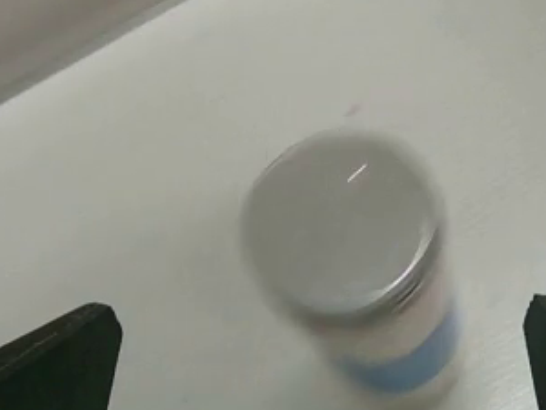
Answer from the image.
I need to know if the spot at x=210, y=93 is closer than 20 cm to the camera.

Nope

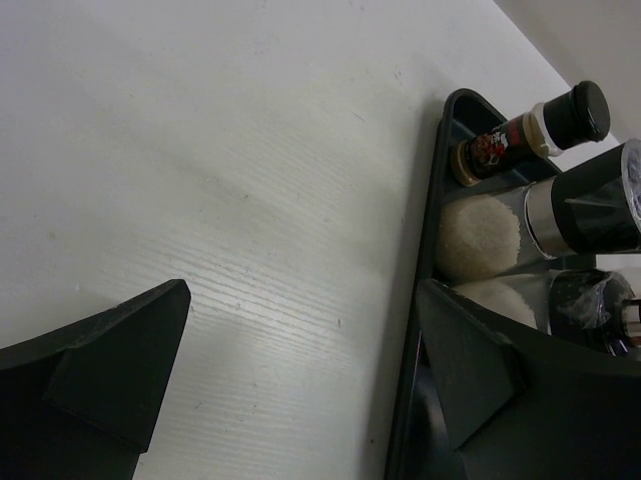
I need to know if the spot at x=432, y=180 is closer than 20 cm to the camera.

Nope

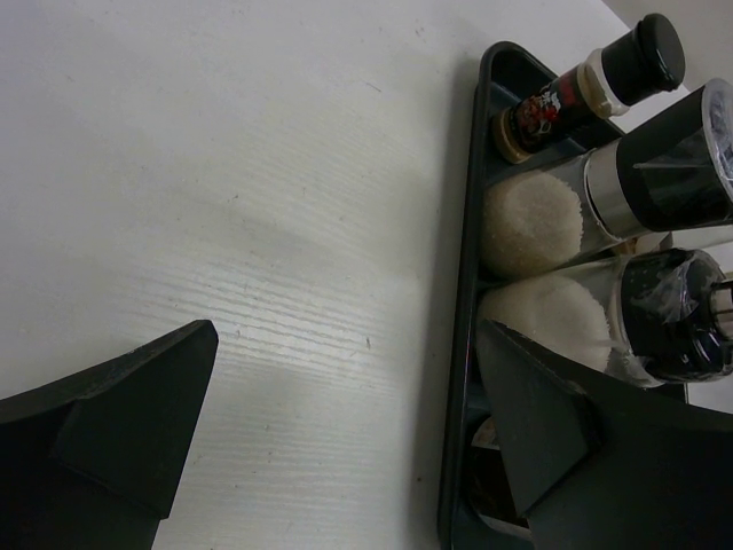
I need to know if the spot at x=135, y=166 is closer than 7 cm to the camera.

Nope

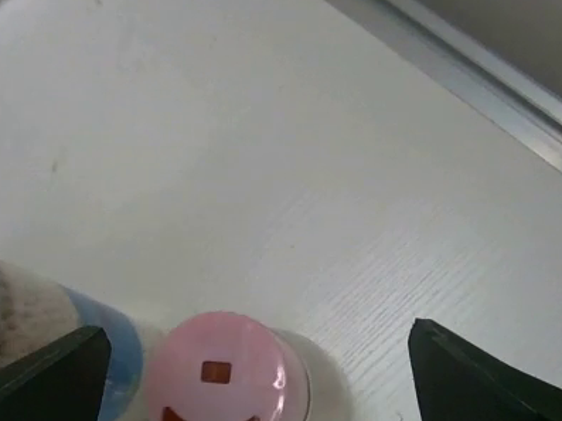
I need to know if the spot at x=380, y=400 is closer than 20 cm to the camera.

Nope

